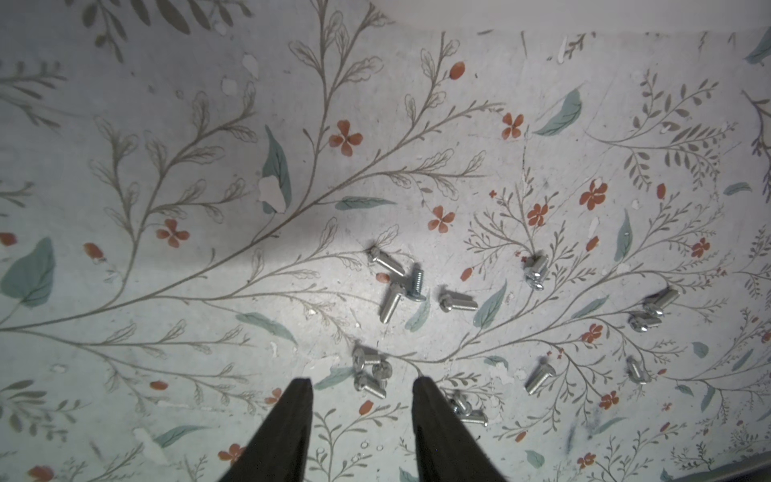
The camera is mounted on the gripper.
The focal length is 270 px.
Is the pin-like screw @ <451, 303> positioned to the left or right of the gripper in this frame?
right

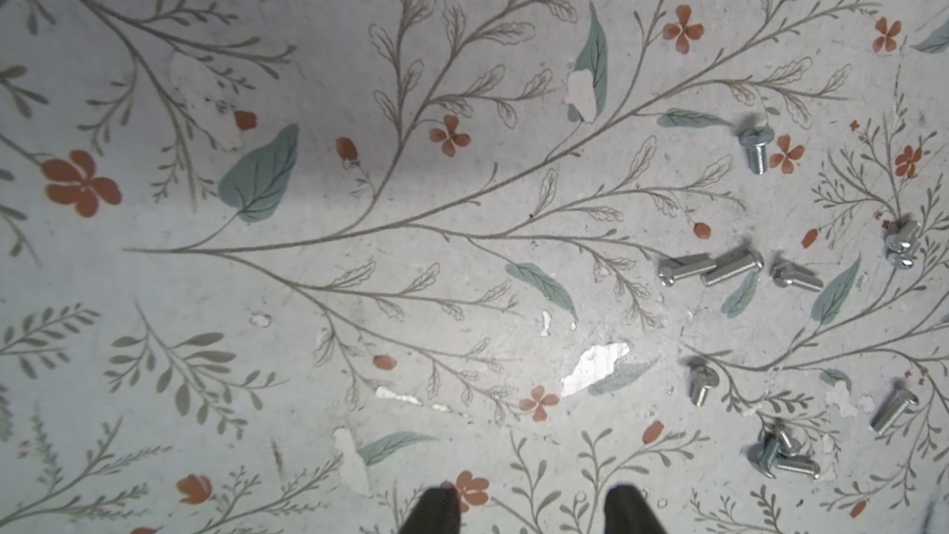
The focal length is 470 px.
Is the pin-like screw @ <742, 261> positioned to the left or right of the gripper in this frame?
right

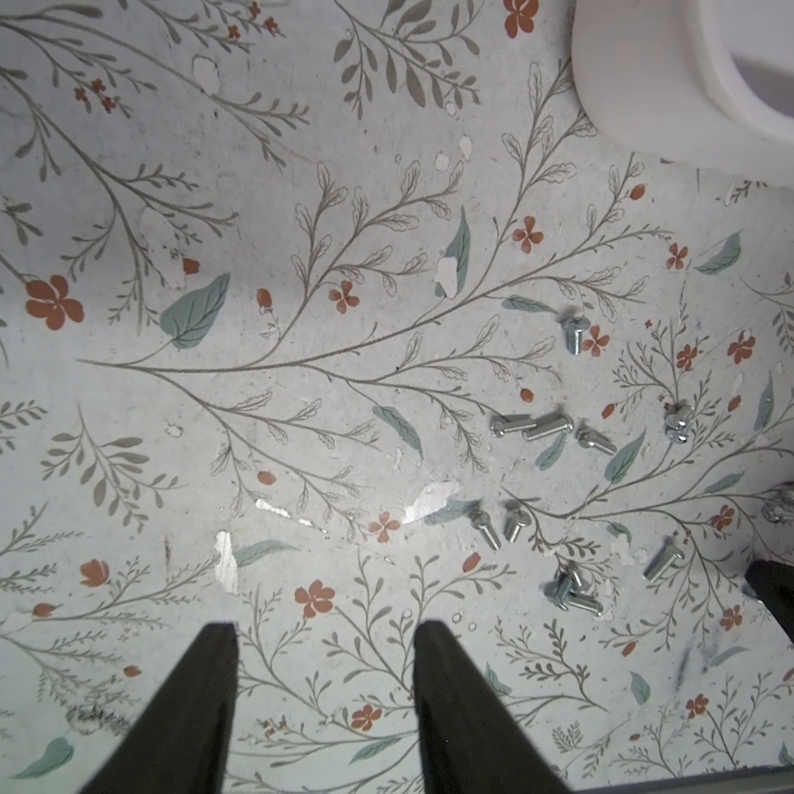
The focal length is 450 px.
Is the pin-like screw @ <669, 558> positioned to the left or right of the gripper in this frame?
right

